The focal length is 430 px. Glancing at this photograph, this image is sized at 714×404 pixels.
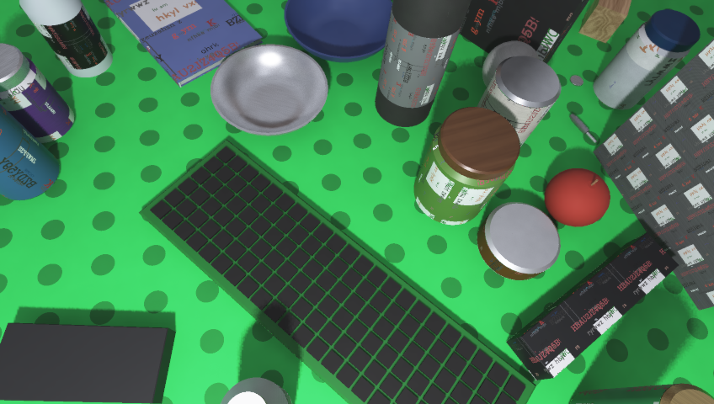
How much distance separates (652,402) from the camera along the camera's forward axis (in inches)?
12.51

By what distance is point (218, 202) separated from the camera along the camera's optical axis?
0.48 m

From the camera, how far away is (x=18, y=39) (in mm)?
573

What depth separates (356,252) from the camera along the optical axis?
18.19 inches

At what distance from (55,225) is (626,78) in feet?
2.34

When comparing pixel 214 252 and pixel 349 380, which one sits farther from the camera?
pixel 214 252

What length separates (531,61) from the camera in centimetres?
48.0

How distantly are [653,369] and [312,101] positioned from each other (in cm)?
49.2

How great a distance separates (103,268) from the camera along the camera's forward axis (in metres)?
0.45

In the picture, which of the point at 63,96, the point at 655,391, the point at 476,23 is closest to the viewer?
the point at 655,391

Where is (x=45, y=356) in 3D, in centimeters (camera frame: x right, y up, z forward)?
(-28.2, -14.0, 38.6)

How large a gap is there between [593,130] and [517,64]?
0.19 metres

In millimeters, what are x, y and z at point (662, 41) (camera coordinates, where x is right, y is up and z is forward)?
(359, 189, 501)

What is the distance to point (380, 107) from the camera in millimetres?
553

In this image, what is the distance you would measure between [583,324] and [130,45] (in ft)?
2.15

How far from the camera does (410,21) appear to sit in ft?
1.37

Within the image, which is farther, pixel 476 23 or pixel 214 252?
pixel 476 23
